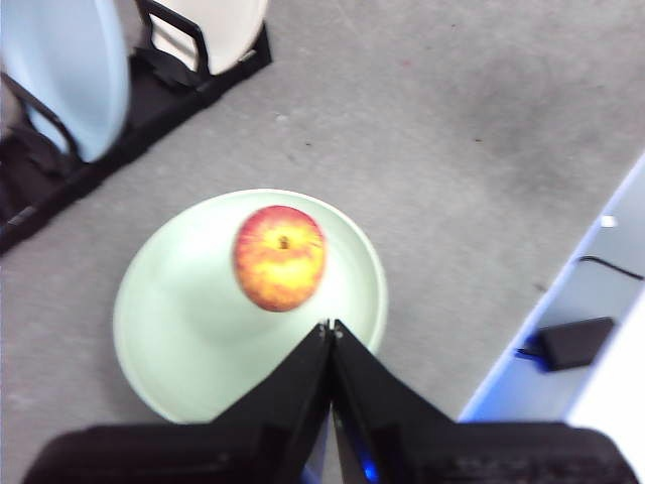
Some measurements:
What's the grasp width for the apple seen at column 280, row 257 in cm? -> 6.7cm
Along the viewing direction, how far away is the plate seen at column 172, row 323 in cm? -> 35.6cm
